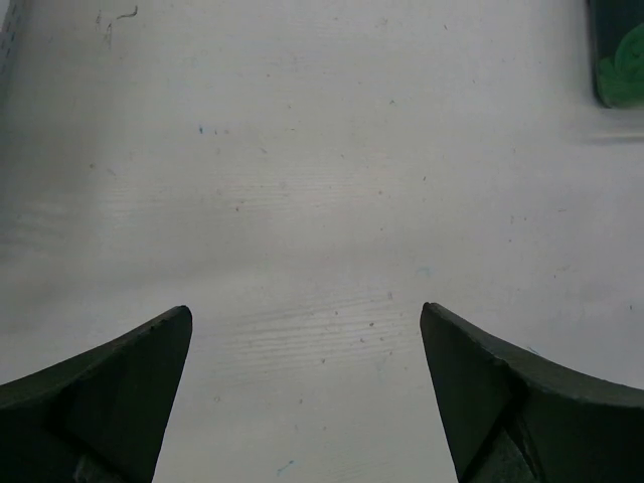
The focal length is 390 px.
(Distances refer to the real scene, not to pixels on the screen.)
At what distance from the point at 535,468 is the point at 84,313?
11.20 inches

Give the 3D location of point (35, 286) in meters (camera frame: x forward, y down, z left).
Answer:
(0.258, 0.028, 0.195)

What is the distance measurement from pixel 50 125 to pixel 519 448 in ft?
1.03

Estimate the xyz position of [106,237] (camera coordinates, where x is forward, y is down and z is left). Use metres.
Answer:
(0.270, -0.005, 0.155)

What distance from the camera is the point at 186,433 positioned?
28.8cm

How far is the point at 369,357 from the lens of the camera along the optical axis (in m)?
0.33

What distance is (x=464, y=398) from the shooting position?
0.11 metres

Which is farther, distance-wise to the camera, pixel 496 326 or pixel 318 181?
pixel 496 326

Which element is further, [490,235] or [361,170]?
[490,235]

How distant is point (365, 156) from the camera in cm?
32.6

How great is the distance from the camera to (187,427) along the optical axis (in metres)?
0.29

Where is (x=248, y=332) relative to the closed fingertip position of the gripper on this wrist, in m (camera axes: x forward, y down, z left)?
(0.152, 0.043, 0.054)

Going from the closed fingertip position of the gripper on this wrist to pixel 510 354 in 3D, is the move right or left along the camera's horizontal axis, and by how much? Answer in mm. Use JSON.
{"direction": "right", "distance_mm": 52}

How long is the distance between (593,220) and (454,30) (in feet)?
0.78

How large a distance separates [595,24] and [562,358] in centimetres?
34.1

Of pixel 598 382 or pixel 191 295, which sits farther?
pixel 191 295

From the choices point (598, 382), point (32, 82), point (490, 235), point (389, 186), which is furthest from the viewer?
point (490, 235)

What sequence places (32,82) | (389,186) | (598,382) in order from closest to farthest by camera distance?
(598,382) → (32,82) → (389,186)

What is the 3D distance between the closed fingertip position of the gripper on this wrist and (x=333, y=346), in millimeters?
183

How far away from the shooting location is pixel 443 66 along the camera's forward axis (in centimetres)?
34.8

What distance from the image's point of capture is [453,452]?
11.6cm

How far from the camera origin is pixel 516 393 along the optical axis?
0.255 feet

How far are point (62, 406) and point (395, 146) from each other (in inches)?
11.98

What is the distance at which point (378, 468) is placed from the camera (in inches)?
13.21

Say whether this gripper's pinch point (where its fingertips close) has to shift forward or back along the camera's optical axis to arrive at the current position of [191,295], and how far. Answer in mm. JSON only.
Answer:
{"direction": "forward", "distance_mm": 139}

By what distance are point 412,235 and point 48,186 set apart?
10.77 inches

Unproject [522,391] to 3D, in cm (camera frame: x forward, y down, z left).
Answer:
(7.6, 2.9, -3.8)
